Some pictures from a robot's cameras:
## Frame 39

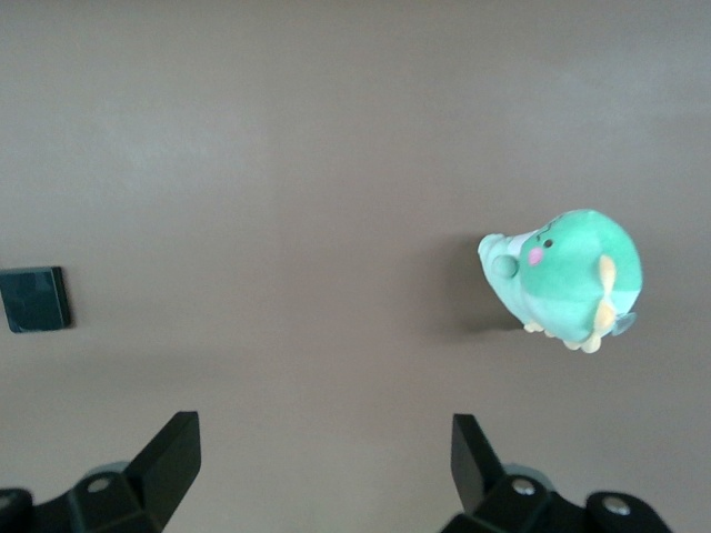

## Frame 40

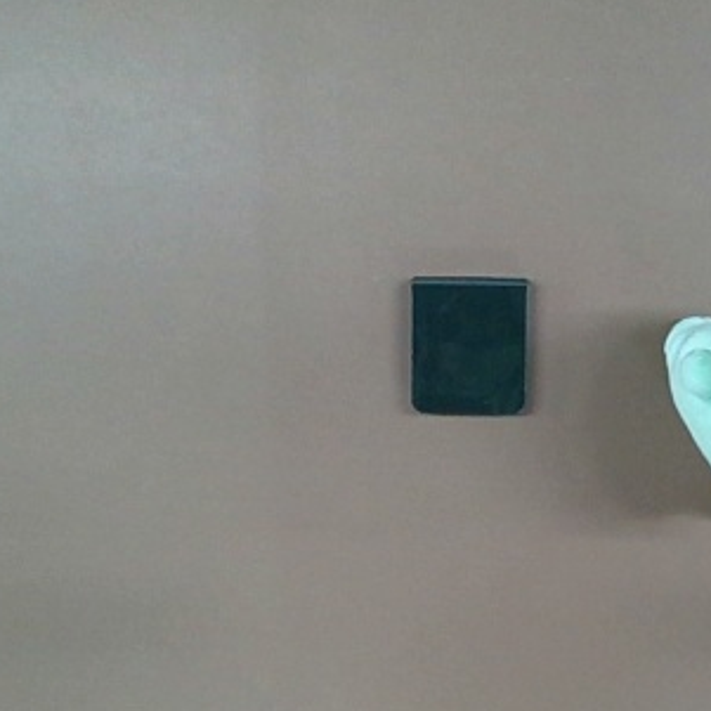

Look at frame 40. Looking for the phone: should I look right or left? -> right
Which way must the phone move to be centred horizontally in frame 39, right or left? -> right
